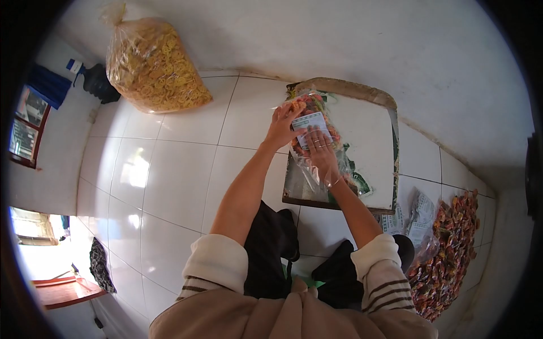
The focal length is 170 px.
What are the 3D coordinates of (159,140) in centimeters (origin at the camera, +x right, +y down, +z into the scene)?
(-62.8, -19.5, 78.6)

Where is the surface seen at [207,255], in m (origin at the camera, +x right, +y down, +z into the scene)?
(-0.083, 0.100, 0.190)

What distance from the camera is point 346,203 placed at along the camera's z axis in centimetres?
36.0

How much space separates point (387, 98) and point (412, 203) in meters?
0.49

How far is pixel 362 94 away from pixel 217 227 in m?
0.59

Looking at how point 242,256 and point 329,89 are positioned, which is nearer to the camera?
point 242,256

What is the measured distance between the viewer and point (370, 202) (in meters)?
0.50

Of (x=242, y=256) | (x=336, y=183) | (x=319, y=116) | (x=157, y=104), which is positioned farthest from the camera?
(x=157, y=104)

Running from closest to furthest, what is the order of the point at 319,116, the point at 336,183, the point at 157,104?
the point at 336,183 < the point at 319,116 < the point at 157,104

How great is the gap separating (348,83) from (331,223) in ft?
1.74

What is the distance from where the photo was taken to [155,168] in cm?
77.8

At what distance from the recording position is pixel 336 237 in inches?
25.28

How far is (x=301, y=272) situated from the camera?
619mm

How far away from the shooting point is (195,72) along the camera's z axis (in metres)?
0.67

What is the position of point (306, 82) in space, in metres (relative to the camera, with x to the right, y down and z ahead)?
(0.110, -0.318, 0.521)

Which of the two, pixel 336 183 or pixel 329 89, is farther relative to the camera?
pixel 329 89

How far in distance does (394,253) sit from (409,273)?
2.144 ft

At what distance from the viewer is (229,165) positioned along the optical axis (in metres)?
0.73

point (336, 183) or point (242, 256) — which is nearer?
point (242, 256)

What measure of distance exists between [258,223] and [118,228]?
6.566 feet

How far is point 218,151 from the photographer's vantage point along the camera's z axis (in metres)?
0.74

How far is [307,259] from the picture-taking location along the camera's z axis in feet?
2.07

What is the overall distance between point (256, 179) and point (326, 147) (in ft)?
0.77
